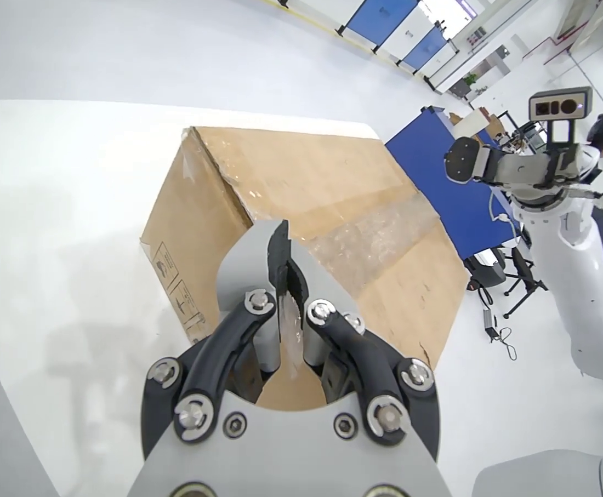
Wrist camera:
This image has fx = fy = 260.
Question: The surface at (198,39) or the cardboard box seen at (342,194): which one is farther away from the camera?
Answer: the surface at (198,39)

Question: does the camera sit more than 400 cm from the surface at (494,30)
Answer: yes

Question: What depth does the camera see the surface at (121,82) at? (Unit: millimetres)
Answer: ~1119 mm

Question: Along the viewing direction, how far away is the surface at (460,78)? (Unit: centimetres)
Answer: ~624.4 cm

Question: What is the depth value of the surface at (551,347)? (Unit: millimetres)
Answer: ~3220 mm

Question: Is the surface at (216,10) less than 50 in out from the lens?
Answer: no

